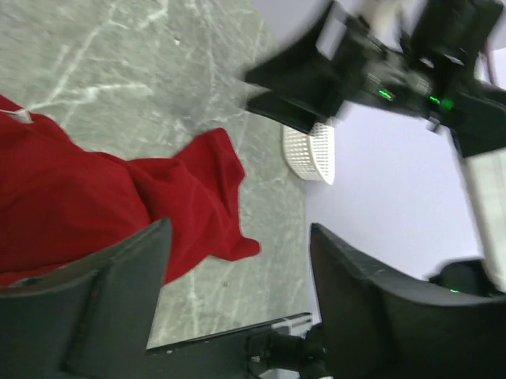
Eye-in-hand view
side offset from the jaws to the red t-shirt near (79, 204) (cm; positive means left): +12.4
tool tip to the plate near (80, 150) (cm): no plate in view
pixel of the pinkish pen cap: not in view
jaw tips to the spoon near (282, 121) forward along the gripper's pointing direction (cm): not in the image
